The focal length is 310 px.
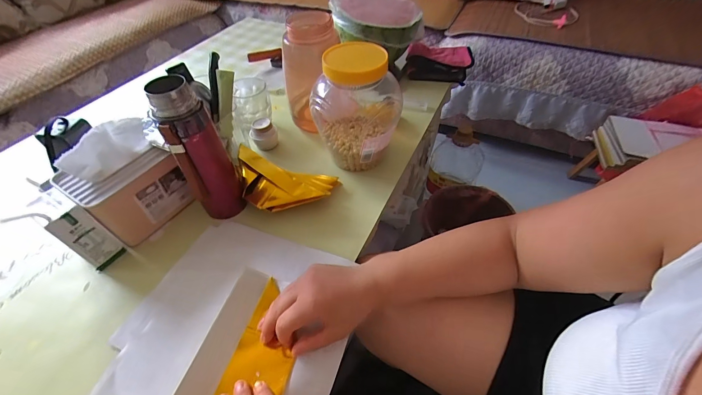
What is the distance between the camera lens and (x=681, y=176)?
0.218 meters

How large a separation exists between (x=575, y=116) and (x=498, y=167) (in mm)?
328

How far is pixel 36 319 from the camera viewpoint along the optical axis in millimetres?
405

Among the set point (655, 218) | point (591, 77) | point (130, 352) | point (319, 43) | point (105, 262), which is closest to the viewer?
point (655, 218)

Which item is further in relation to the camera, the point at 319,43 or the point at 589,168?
the point at 589,168

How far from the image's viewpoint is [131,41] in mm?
1162

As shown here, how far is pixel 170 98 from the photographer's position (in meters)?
0.359

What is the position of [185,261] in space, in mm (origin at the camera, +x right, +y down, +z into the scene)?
(-239, 92, 443)

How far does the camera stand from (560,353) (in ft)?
1.014

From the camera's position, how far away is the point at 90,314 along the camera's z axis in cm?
40.9

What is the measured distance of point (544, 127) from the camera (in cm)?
113.2

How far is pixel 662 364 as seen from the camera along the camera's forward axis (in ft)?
0.691

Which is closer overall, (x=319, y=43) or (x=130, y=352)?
(x=130, y=352)

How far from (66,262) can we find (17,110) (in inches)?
33.32

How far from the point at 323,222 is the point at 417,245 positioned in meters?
0.153

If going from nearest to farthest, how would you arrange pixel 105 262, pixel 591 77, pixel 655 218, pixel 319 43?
pixel 655 218, pixel 105 262, pixel 319 43, pixel 591 77

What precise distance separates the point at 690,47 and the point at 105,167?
1.781 metres

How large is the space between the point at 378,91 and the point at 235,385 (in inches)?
17.99

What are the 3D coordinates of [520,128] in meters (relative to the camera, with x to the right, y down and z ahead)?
(0.671, -0.274, 1.219)

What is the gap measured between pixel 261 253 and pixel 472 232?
28.7 cm

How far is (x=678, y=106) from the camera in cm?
90.6

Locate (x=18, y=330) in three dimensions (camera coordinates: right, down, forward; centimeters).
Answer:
(-42.8, 17.1, 39.5)

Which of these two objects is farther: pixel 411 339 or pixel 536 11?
pixel 536 11
